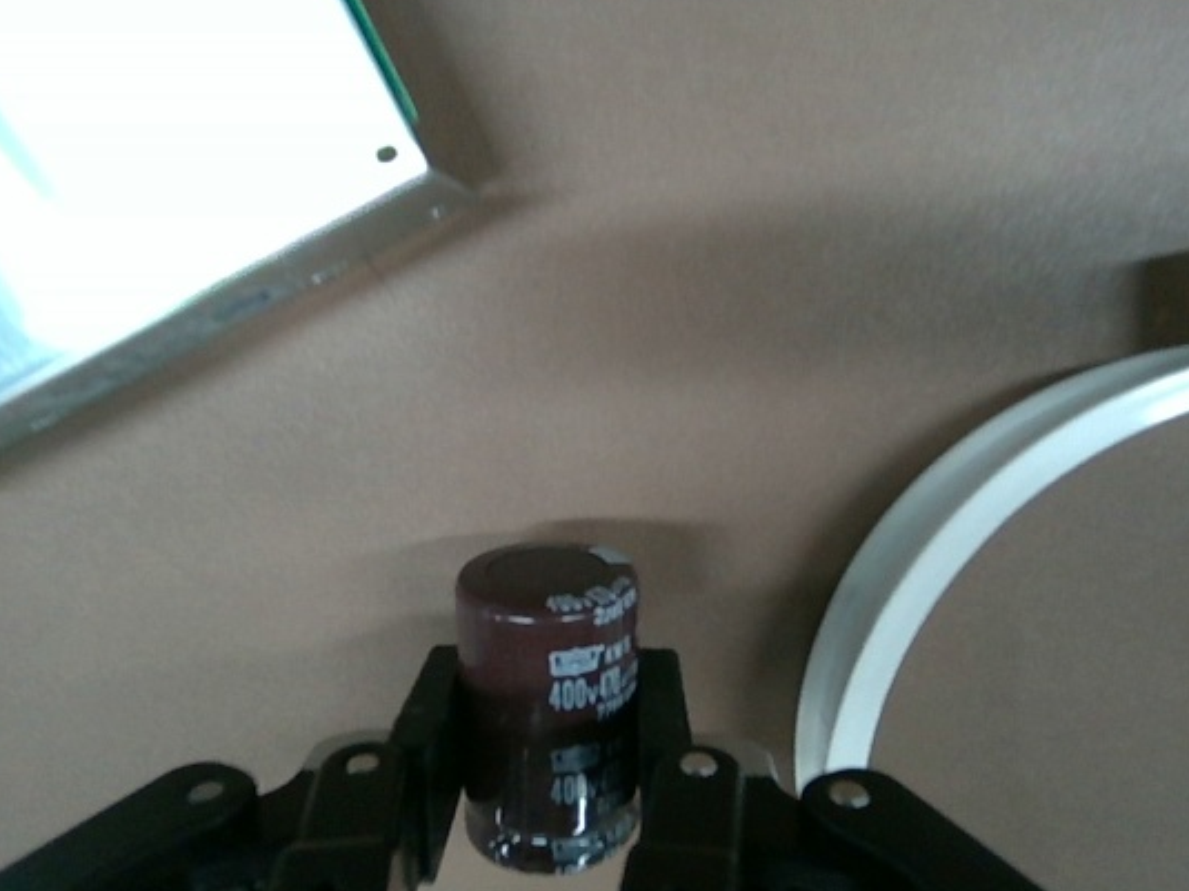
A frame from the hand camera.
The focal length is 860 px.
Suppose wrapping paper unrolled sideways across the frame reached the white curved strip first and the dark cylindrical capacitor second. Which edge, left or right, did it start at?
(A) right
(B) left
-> (A) right
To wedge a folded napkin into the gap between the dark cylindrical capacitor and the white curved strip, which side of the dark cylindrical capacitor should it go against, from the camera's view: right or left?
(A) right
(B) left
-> (A) right
